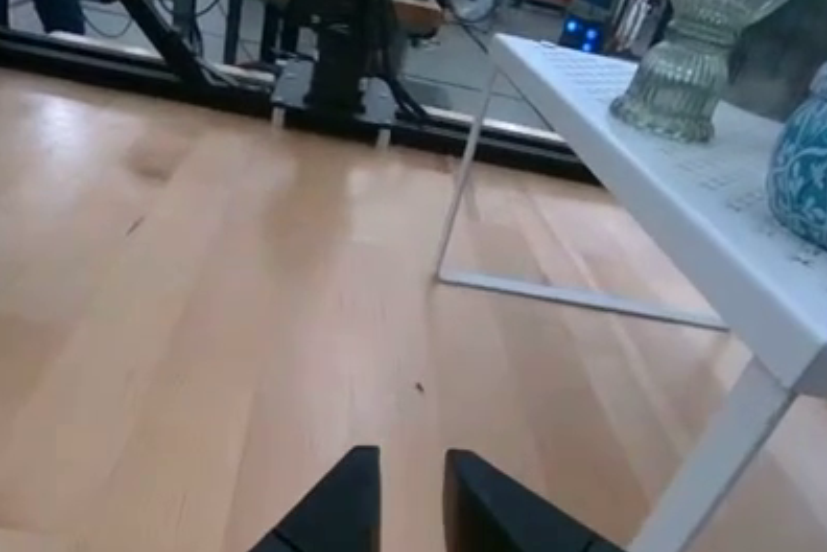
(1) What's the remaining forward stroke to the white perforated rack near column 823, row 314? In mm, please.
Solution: 31 mm.
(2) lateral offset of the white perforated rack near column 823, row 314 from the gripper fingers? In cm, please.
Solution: That's 8.1 cm to the right.
